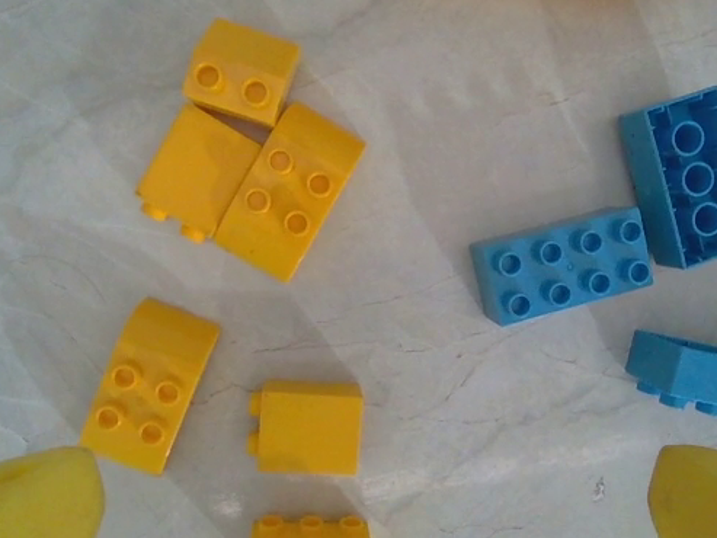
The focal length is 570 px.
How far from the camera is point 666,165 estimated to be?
22.2 centimetres

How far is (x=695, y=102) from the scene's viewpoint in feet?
0.699

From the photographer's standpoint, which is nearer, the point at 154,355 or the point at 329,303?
the point at 154,355

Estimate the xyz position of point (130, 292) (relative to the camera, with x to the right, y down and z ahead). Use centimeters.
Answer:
(-8.8, 0.9, 22.2)

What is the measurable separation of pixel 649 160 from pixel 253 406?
0.582ft

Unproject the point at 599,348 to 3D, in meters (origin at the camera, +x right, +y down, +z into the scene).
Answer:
(0.102, 0.034, 0.240)

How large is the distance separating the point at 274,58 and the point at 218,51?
0.019m

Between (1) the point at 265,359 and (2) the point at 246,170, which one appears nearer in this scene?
(2) the point at 246,170

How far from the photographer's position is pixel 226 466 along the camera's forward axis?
232mm

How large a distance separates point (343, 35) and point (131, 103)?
84 millimetres

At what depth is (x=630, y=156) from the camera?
22.5 cm

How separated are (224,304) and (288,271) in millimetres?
32

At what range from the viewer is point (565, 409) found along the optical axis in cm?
24.1

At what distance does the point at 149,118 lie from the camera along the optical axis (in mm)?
215

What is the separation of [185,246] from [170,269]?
0.035ft

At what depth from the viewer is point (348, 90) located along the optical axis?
0.722 ft

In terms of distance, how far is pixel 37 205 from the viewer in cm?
21.5

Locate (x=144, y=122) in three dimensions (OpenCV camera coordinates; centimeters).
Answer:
(-8.0, -5.5, 21.5)

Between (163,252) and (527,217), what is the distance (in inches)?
5.70

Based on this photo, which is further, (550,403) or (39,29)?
(550,403)

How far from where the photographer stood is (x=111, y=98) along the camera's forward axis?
0.213m
